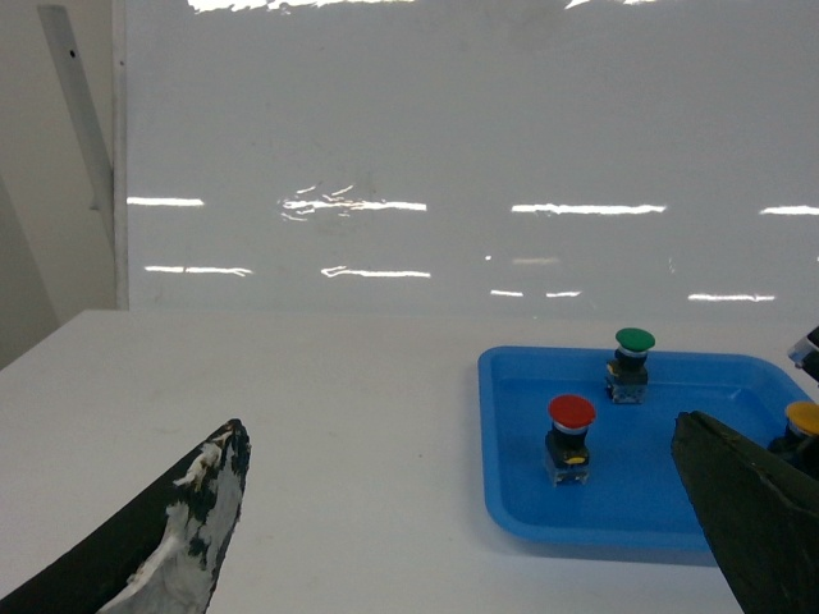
Input: Quick sanity check: is the yellow cap at column 797, row 416 closer than 200 mm to the end effector tips? Answer yes or no.
Output: No.
Input: What depth does the camera see the round red-capped push button at column 572, row 412 at? Reply in plain English.
Output: Its depth is about 425 mm.
Input: How much do the fingers need to go left or right to get in line with the round red-capped push button at column 572, row 412? Reply in plain English.
Output: Approximately 120 mm right.
